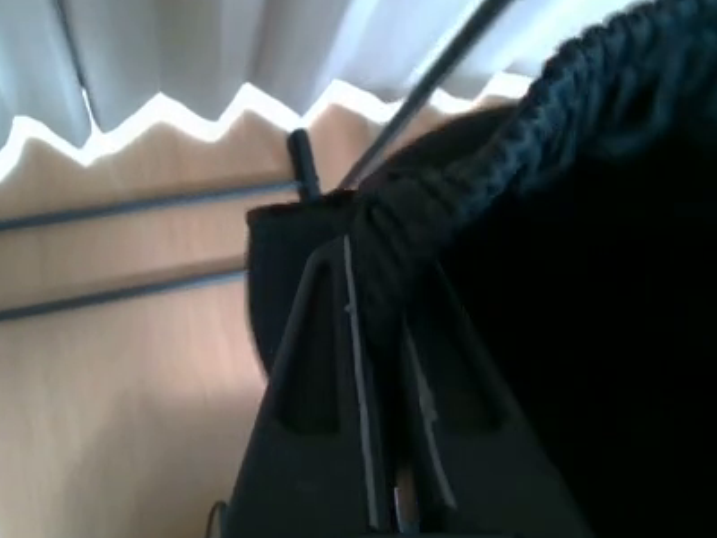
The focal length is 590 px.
How far away does the point at (346, 47) sit from the point where this was shot?

Roughly 1049 mm.

which one closer to camera, the point at (262, 115) or the point at (196, 81)?

The point at (196, 81).

What is the depth value of the point at (147, 135)?

Roughly 1194 mm.

how far away is the point at (47, 257) from the camera in this shot

Roughly 1079 mm.

How far from the camera would you say the point at (226, 347) is?

Roughly 1143 mm.

